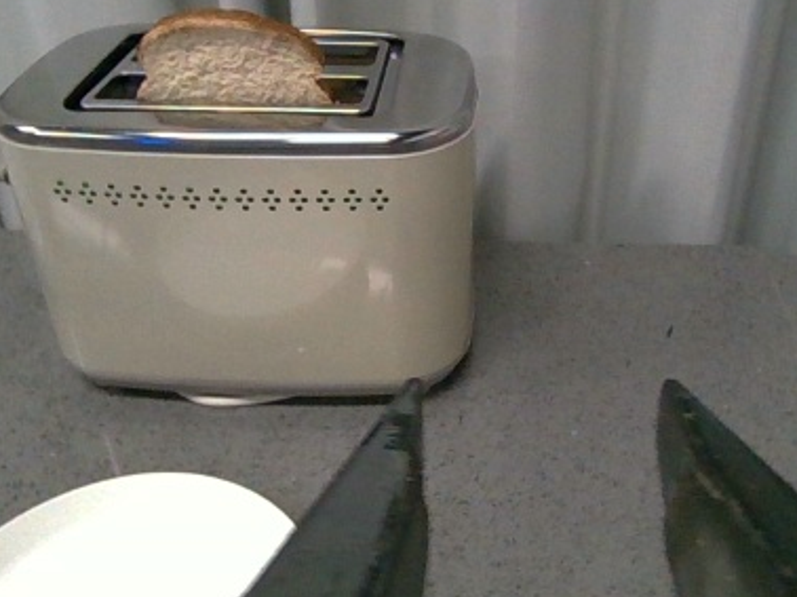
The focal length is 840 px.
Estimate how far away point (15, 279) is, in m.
0.608
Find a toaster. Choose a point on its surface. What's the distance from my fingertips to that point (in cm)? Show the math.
Where the fingertips would meet: at (520, 401), depth ~ 10.0 cm
Toaster: at (247, 235), depth ~ 42.7 cm
Forward = object depth - fingertip depth = 42.7 - 10.0 = 32.7 cm
Right of the fingertips ~ -11.3 cm
Down from the fingertips ~ -1.1 cm
Straight-line distance = sqrt(forward**2 + right**2 + down**2) = sqrt(32.7**2 + (-11.3)**2 + (-1.1)**2) = 34.6 cm
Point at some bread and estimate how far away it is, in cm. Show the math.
Location: (230, 62)
Edge pixels: (138, 59), (323, 59)
Apparent span = 323 - 138 = 185 px
Real span ~ 9.3 cm
Depth = focal length * real span / apparent span = 840 * 9.3 / 185 = 42.2 cm
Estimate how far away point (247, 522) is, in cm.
40.9
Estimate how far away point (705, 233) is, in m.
0.658
